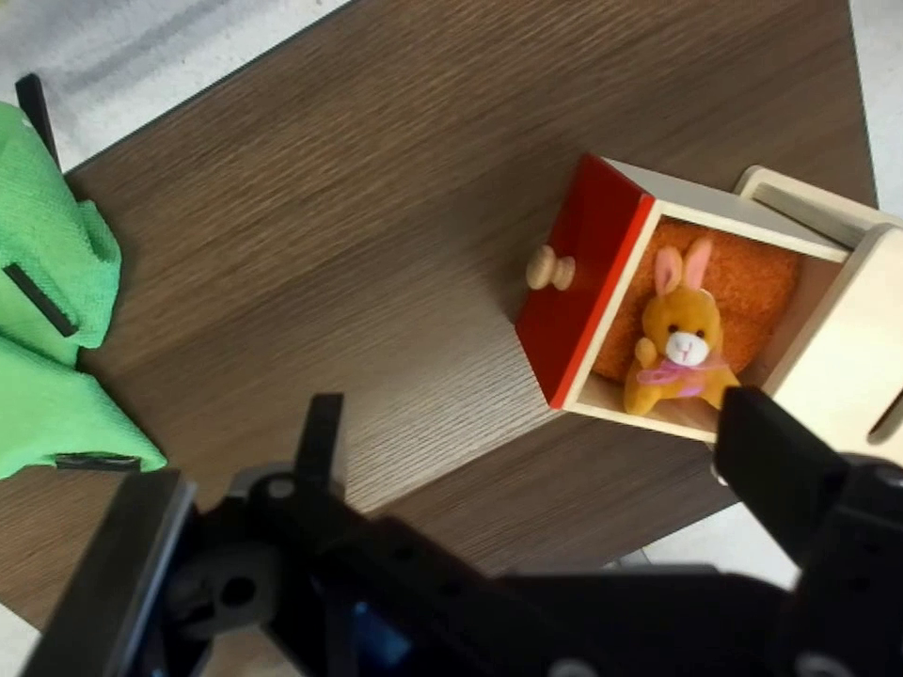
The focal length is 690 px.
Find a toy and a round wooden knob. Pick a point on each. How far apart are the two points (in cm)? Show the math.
Toy: pixel (679, 368), depth ≈ 35.6 cm
Round wooden knob: pixel (550, 271), depth ≈ 37.4 cm
Difference in the image plane ≈ 8.2 cm
Depth difference = 37.4 - 35.6 = 1.8 cm
Total distance = √(difference in the image plane² + depth difference²) = √(8.2² + 1.8²) = 8.4 cm
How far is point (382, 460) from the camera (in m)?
0.49
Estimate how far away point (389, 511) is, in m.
0.51
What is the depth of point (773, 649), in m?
0.07
